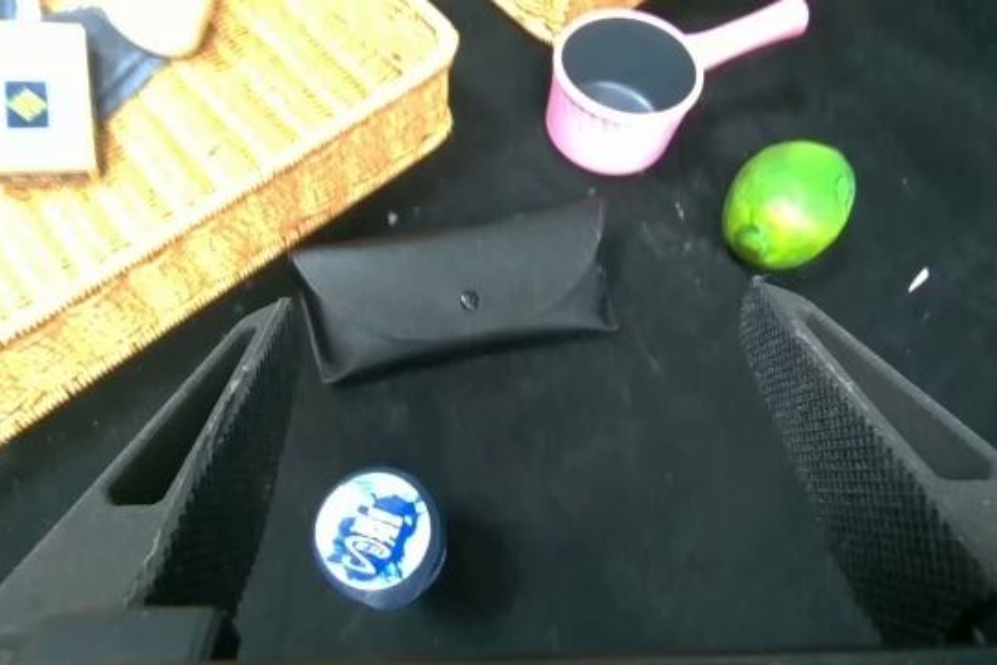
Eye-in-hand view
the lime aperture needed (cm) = 6
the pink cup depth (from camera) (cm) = 38
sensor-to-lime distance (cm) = 31
